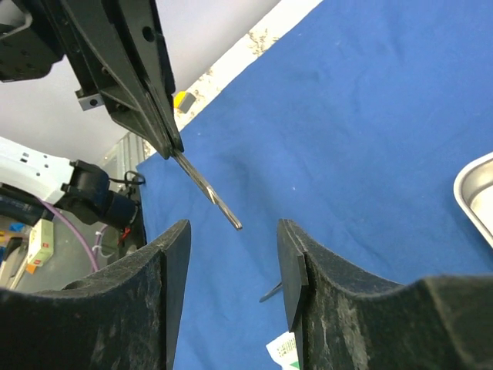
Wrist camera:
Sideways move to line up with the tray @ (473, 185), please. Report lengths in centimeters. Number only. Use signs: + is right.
20.2
